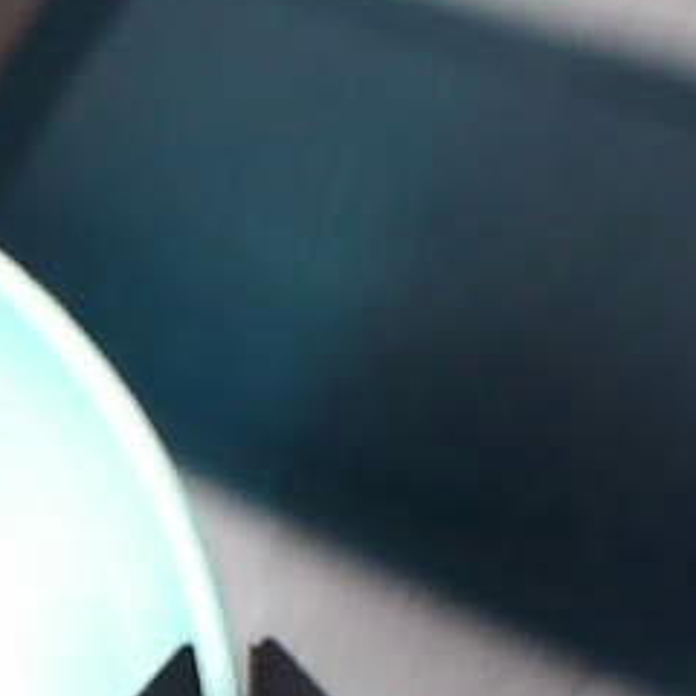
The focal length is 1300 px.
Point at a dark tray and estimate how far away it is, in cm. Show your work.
Location: (595, 332)
Opposite edges: (352, 541), (551, 33)
Size in pixels = √((551 − 352)² + (541 − 33)²) = 546 px
Physical size ≈ 15.0 cm
Distance from the camera = focal length × physical size / size in pixels = 1300 × 15.0 / 546 = 35.7 cm
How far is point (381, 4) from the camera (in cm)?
37.3
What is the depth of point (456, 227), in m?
0.347
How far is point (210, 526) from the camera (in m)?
0.337
